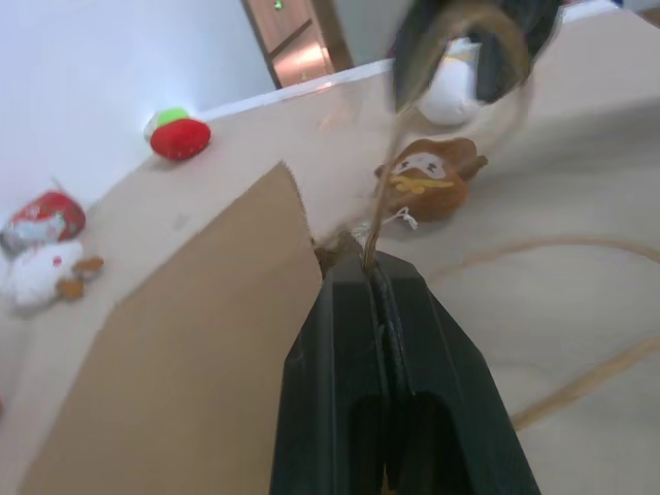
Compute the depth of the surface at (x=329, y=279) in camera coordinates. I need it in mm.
78 mm
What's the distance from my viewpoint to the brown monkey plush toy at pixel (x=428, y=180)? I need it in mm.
309 mm
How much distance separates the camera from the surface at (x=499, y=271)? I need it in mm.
260 mm
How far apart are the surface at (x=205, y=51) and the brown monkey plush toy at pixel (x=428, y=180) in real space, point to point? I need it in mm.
822 mm
